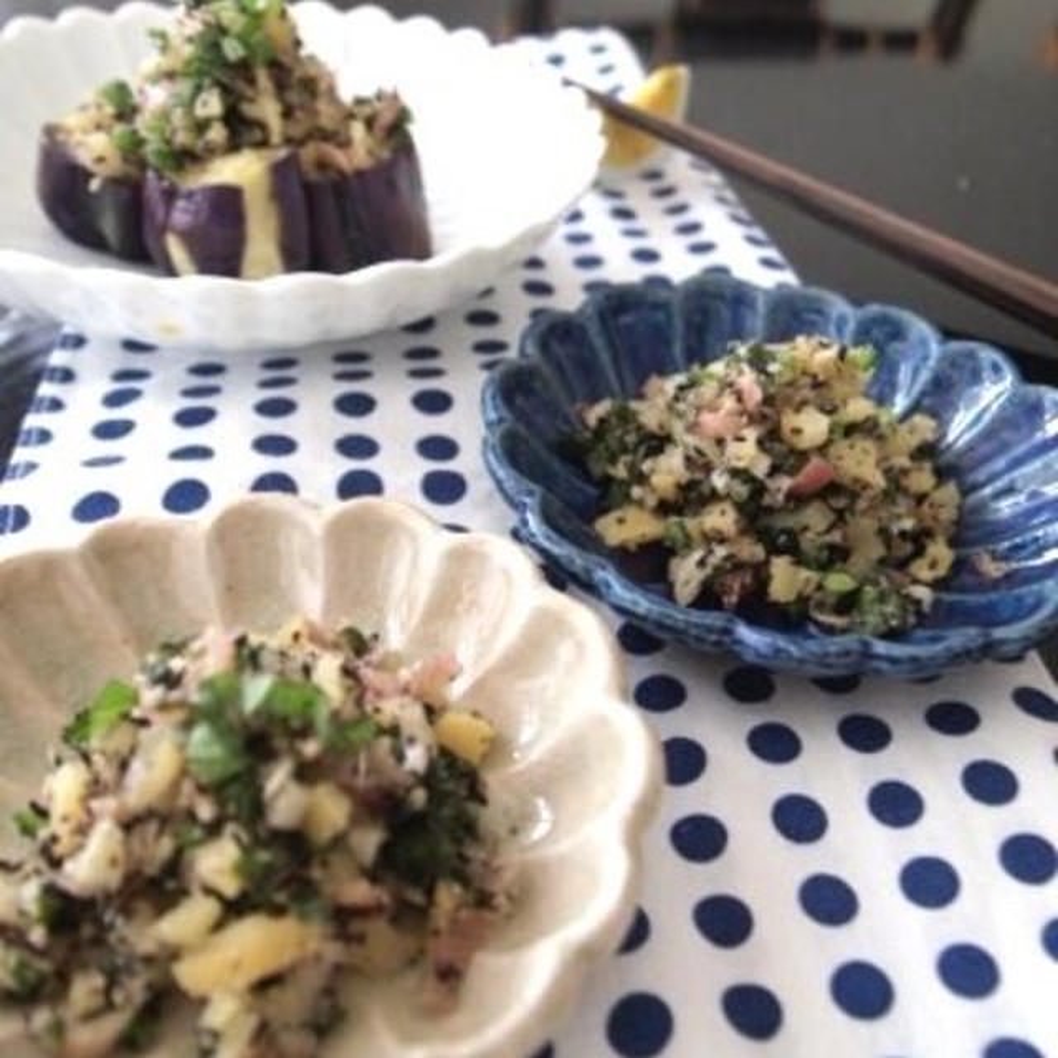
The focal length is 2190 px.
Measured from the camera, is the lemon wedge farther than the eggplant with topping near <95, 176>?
Yep.
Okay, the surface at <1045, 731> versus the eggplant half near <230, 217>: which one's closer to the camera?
The surface at <1045, 731>.
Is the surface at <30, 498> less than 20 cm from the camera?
Nope.
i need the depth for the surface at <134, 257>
~61.0 cm.
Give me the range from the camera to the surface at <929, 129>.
~76.5 cm.
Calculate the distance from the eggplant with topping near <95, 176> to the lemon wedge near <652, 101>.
~19.6 cm.
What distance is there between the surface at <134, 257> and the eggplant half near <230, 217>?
~4.9 cm.
